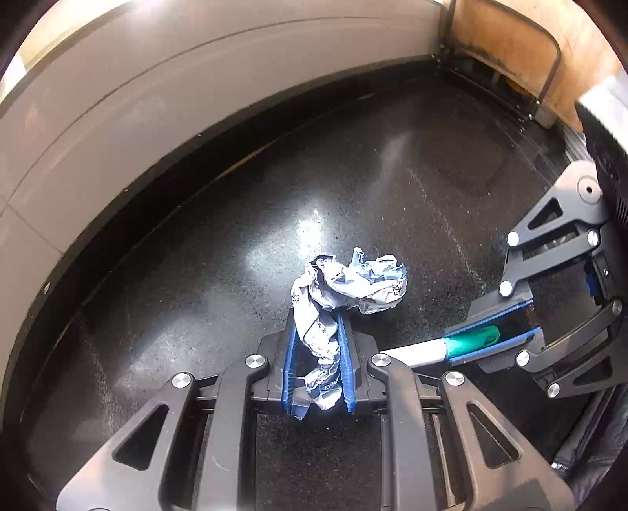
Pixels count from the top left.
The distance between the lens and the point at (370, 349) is 87 mm.
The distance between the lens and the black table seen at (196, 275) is 148 mm.
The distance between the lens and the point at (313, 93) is 197 mm.
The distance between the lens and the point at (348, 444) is 101 mm.
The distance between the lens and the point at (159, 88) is 105 mm.
